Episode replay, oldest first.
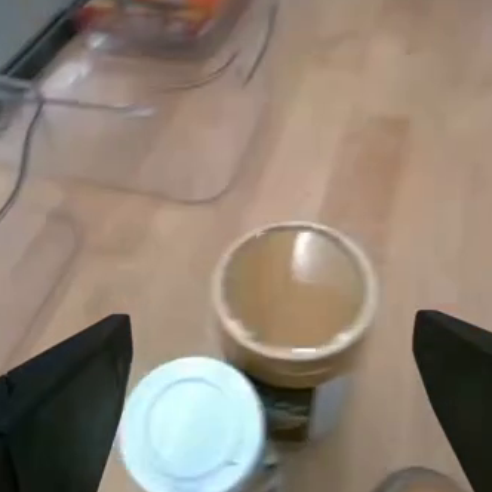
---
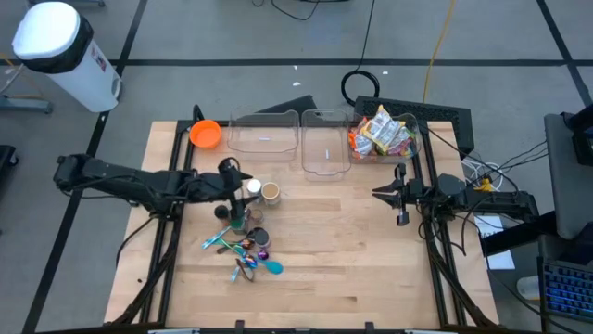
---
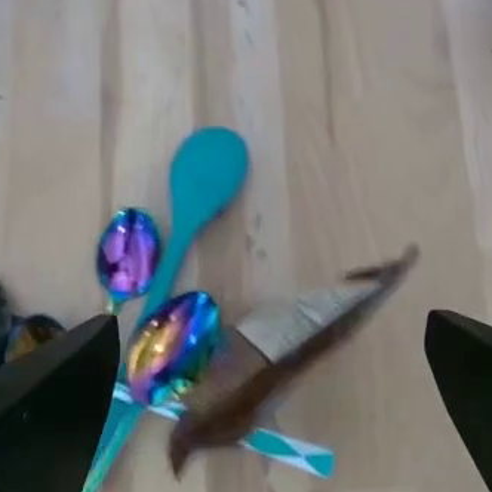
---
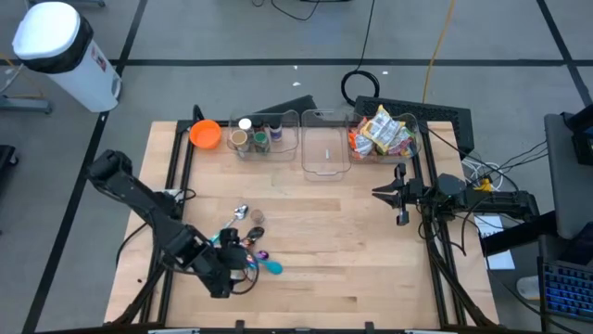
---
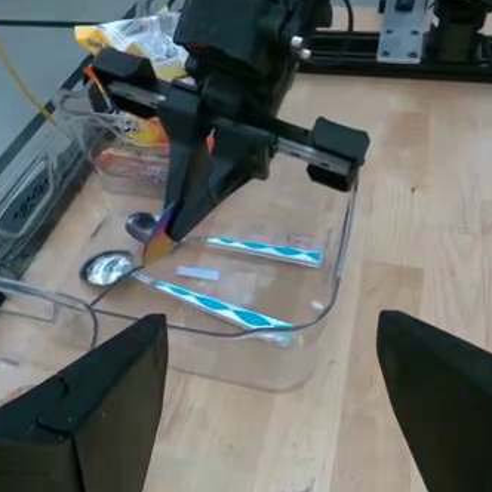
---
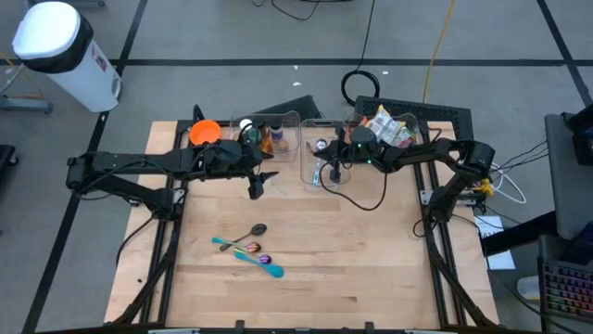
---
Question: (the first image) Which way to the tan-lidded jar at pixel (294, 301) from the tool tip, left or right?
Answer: Right.

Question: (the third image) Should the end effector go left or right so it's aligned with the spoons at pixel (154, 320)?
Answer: Left.

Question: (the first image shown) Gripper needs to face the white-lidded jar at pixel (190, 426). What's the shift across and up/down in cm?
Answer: Left by 2.0 cm / down by 4.5 cm.

